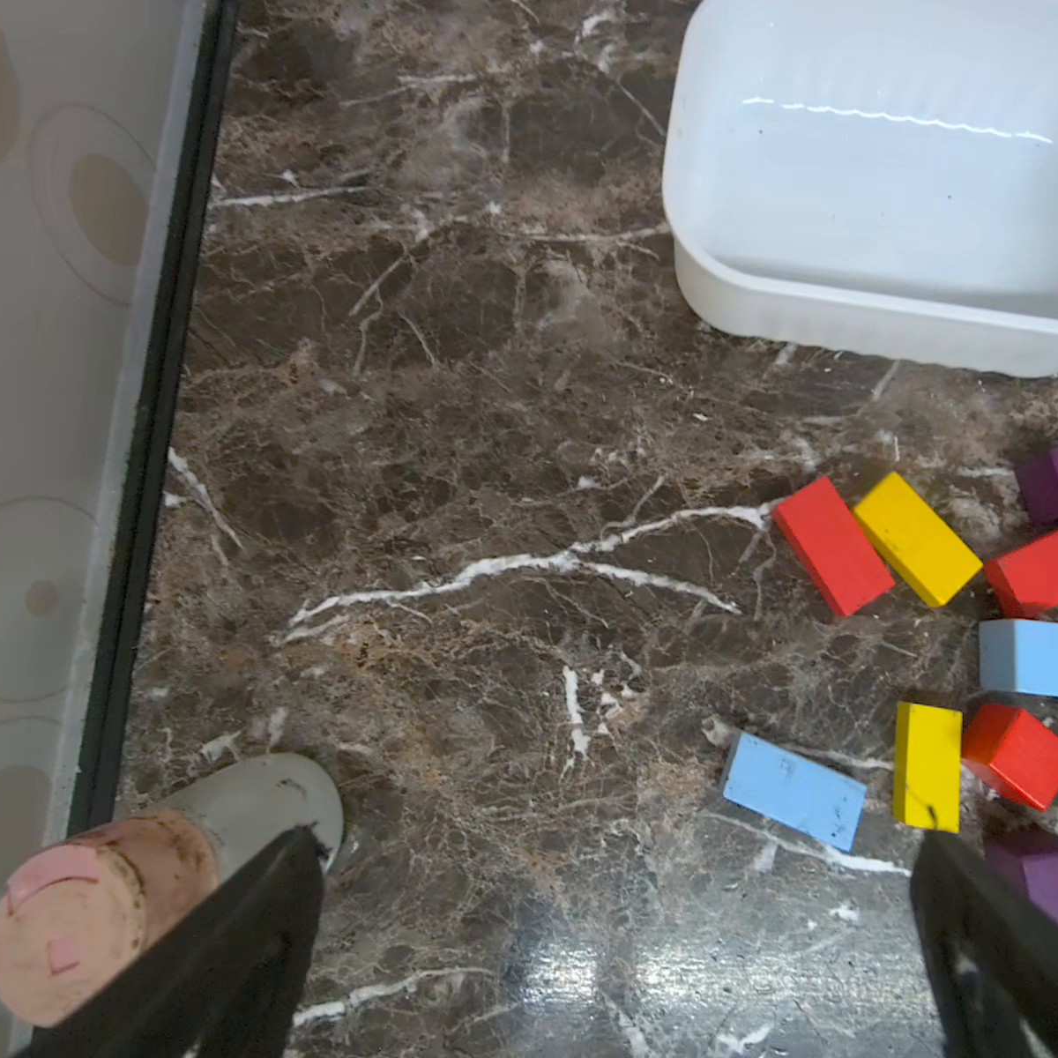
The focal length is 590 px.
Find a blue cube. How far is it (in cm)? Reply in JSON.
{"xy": [1031, 651], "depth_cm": 26.0}
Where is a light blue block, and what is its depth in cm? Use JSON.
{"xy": [802, 795], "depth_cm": 26.7}
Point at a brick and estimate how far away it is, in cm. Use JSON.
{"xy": [920, 545], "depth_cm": 28.5}
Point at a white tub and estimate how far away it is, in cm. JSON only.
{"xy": [943, 174], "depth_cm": 33.3}
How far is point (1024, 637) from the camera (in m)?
0.262
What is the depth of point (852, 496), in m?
0.305
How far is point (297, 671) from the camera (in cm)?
29.7
